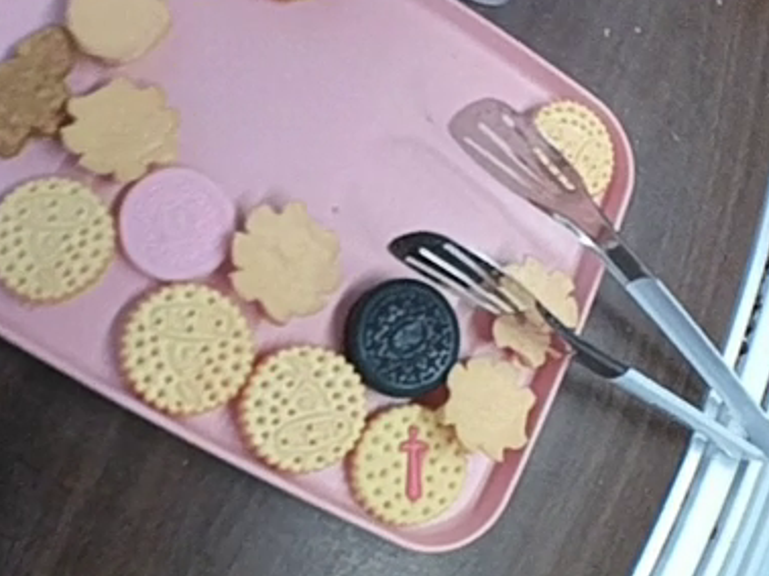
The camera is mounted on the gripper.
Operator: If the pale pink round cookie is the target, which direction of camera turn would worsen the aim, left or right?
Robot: right
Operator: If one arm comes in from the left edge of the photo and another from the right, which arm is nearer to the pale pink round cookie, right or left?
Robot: left
